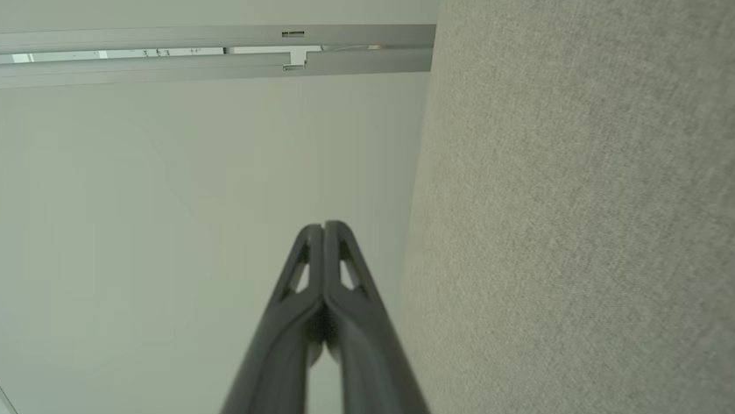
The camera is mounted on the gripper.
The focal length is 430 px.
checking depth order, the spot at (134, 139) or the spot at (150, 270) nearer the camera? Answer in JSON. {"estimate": "spot at (134, 139)"}
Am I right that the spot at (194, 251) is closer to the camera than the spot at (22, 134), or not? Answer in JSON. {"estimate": false}
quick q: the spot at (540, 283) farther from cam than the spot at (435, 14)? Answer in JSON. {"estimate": false}
